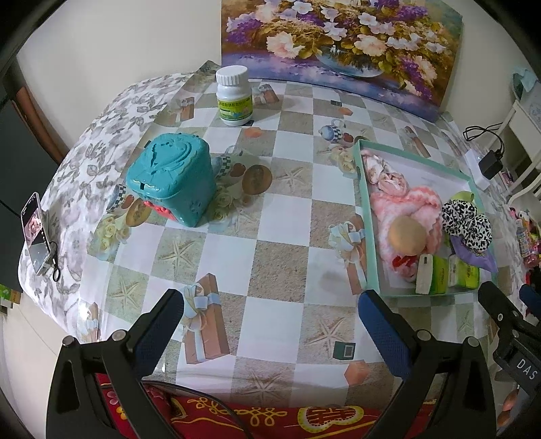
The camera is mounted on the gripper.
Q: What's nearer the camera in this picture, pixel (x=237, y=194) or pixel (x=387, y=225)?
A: pixel (x=387, y=225)
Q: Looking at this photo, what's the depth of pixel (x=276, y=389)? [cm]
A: 16.9 cm
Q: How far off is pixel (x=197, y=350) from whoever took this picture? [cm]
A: 18.7 cm
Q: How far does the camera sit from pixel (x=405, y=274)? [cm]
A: 20.7 cm
